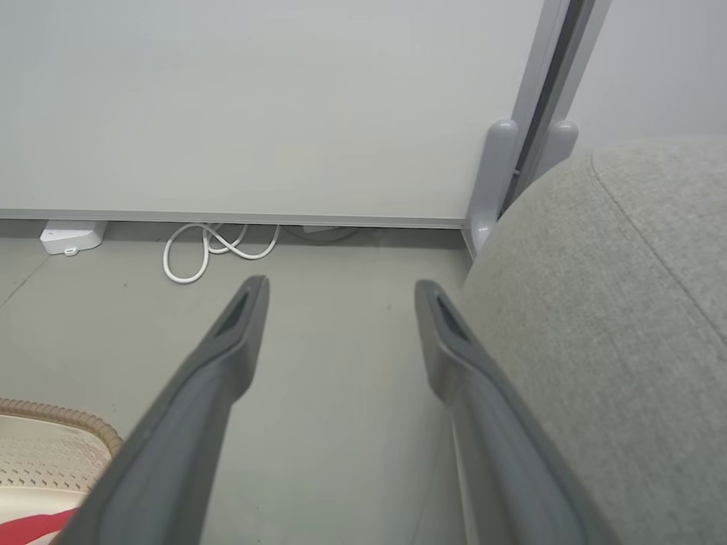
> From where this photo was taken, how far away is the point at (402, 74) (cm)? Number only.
45.2
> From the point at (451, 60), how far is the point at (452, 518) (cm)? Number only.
50.7
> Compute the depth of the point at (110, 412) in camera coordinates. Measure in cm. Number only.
42.6
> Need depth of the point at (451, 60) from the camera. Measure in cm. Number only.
44.2
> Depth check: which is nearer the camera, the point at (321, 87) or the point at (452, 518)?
point at (452, 518)
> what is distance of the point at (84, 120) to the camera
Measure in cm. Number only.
48.3
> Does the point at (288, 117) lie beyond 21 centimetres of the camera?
yes
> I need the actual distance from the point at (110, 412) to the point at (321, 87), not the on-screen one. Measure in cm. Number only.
47.7
